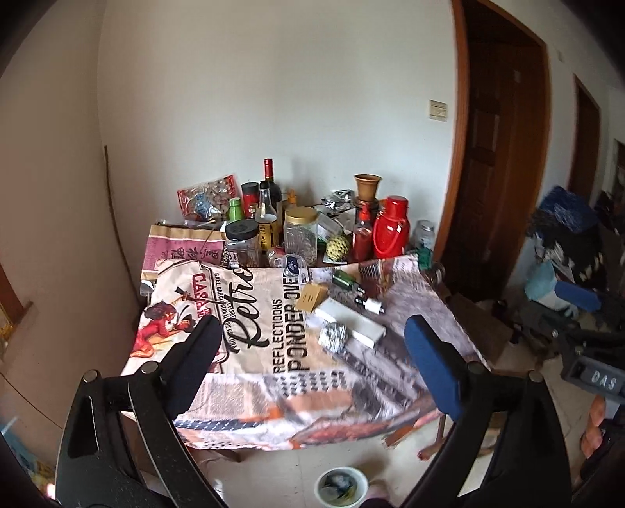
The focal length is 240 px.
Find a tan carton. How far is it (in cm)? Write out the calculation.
Location: (311, 299)
Edges: (305, 312), (319, 283)
Size in pixels = sqrt((319 - 305)^2 + (312 - 283)^2) = 32 px
Actual size: about 7.4 cm
Depth = focal length * actual size / size in pixels = 240 * 7.4 / 32 = 55.5 cm
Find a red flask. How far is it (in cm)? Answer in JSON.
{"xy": [391, 231], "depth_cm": 63.4}
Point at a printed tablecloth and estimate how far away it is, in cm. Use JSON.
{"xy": [250, 312], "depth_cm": 53.2}
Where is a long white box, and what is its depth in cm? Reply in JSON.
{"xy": [351, 322], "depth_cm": 47.8}
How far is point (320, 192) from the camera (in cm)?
92.0
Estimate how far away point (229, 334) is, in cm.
47.2
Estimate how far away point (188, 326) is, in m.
0.484
